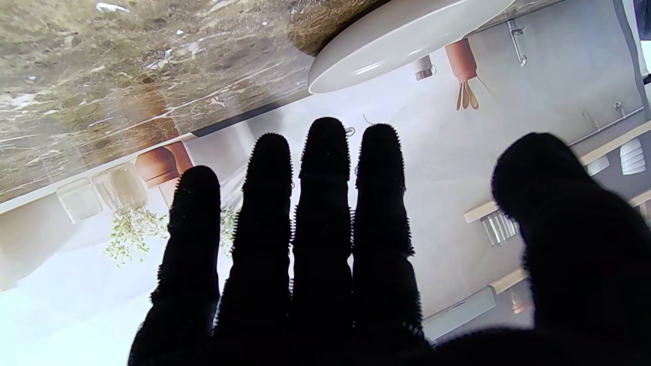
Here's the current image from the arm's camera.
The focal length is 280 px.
Give me the direct distance from the surface at (x=45, y=252) to the surface at (x=500, y=250). Use centimetres. Return JSON.
Answer: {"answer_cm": 105.5}
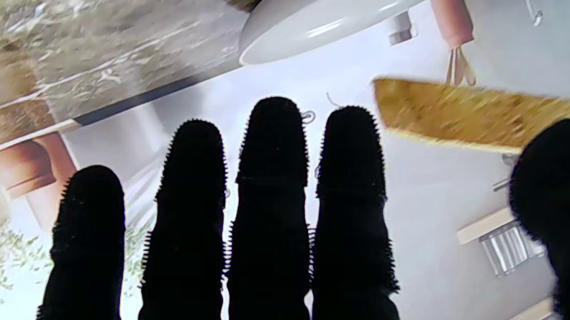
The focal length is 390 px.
Give me the direct distance from the surface at (x=32, y=74) to the surface at (x=63, y=44). Use centimetres. Return JSON.
Answer: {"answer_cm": 5.3}
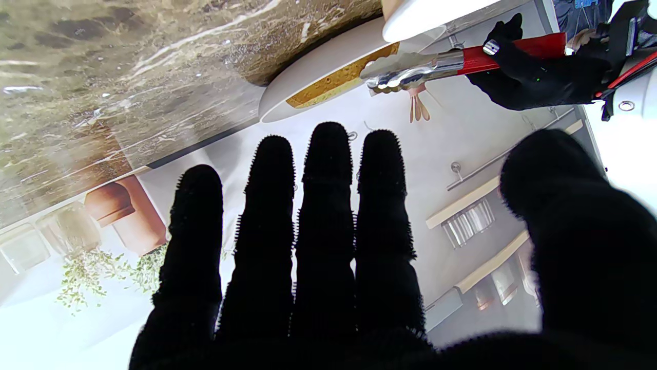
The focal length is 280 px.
Give me the direct distance from the surface at (x=23, y=278) to the surface at (x=506, y=274). Use centimetres. Return JSON.
Answer: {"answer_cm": 113.8}
